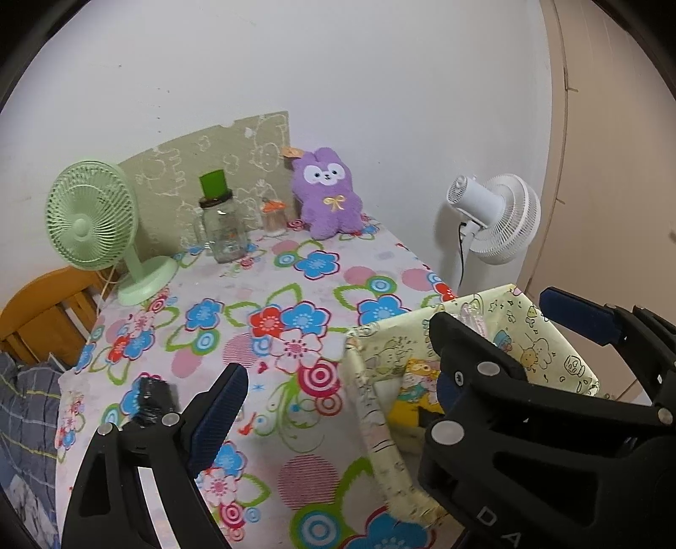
[request] Estimate the distance that separates the point at (343,335) and the point at (306,317). I need it in centimetres.
[reply] 6 centimeters.
[request] Estimate the distance that separates the point at (190,230) and the point at (352,86). I need it in centimetres.
[reply] 53 centimeters.
[request] Estimate the distance that separates the point at (364,397) and the point at (344,109). I need it in centimetres.
[reply] 62 centimeters.
[request] the depth at the point at (418,225)? I need it in centimetres.
[reply] 79 centimeters.
[request] Please tell me the depth of the point at (364,397) as seen from the camera. I need it in centimetres.
[reply] 16 centimeters.
[request] From where the camera sits, does the point at (190,230) lie nearer than the point at (306,317)? (Y/N)
[reply] N.
[request] Estimate how far from the lens the point at (352,86) is. I need it in centimetres.
[reply] 48 centimeters.
